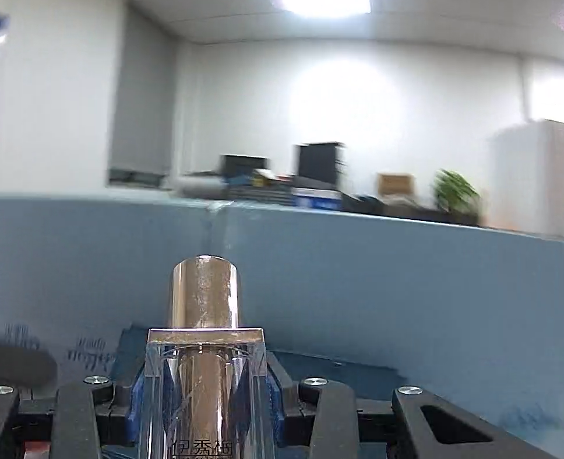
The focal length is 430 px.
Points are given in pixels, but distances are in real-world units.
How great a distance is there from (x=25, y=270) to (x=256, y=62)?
4.044 meters

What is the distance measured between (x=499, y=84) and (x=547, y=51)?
2.008 feet

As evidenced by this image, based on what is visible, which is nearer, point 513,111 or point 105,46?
point 105,46

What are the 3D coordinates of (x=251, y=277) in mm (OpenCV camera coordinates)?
(-20, 32, 285)

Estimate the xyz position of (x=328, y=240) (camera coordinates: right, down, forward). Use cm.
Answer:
(3.0, 0.7, 27.8)

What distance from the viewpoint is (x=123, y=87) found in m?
3.198

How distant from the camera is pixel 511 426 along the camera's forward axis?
0.262 m

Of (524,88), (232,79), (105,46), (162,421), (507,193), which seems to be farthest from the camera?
(232,79)

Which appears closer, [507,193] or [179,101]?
[507,193]

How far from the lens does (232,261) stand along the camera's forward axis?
28.6 centimetres

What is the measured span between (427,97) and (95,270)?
3831mm

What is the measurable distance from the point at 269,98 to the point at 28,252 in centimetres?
384.9

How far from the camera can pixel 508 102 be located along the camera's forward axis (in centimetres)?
346.1

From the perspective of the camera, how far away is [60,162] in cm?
260.4

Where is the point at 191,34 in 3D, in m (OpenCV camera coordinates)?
(-0.816, -1.940, 3.931)

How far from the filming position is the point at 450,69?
359.7cm

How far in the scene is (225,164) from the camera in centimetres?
376.6

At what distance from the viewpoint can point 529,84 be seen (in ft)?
11.181

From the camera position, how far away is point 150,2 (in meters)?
3.189

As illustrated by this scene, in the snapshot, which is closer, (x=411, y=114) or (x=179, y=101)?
(x=411, y=114)

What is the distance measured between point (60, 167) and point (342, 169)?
221.6 centimetres

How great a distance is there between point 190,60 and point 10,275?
4267 mm

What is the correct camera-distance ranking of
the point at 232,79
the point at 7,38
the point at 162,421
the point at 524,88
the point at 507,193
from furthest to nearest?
the point at 232,79, the point at 524,88, the point at 7,38, the point at 507,193, the point at 162,421
